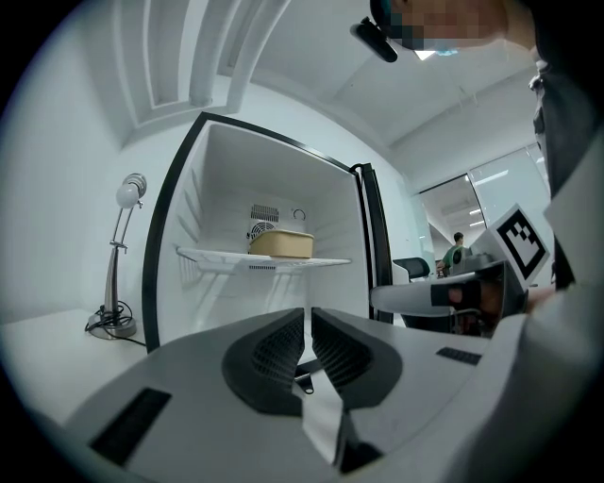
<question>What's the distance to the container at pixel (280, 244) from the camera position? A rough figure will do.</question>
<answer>0.25m</answer>
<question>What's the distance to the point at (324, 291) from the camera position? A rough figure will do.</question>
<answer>0.41m</answer>
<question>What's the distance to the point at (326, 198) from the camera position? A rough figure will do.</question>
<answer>0.45m</answer>
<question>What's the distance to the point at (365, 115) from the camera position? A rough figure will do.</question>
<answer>1.73m</answer>
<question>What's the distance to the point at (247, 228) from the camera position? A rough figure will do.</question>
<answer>0.40m</answer>
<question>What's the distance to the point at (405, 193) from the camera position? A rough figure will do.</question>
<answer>1.77m</answer>
